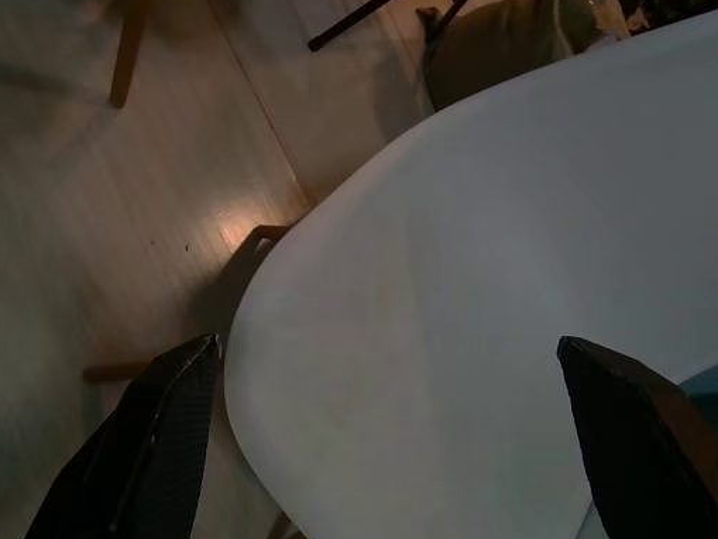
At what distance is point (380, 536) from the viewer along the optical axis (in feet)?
1.529

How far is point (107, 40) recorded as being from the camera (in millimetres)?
879

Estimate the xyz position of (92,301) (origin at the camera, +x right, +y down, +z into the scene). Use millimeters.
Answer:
(-370, 43, 775)

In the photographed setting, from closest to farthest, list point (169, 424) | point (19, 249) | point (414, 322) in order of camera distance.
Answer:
point (169, 424)
point (414, 322)
point (19, 249)

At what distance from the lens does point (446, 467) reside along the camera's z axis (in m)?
0.527

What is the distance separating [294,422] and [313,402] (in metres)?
0.022

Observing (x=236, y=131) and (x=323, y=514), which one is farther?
(x=236, y=131)

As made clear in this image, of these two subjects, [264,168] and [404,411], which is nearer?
[404,411]

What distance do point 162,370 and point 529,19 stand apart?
1372mm

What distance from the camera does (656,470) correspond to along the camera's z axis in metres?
0.079

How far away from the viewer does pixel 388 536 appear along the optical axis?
47.2 cm

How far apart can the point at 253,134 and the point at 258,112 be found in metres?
0.054

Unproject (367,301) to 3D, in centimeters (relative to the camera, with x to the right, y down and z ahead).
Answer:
(0.7, 2.7, 50.2)

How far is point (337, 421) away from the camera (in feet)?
1.513

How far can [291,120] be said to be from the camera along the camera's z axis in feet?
3.587

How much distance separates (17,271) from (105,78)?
329 mm

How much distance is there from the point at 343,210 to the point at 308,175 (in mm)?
613

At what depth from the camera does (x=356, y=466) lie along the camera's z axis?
46.4 centimetres

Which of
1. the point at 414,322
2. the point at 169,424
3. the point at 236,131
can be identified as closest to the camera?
the point at 169,424

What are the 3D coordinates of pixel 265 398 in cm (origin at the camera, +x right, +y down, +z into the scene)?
(-7.2, 9.8, 43.2)

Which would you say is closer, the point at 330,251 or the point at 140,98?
the point at 330,251

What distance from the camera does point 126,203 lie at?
835 millimetres
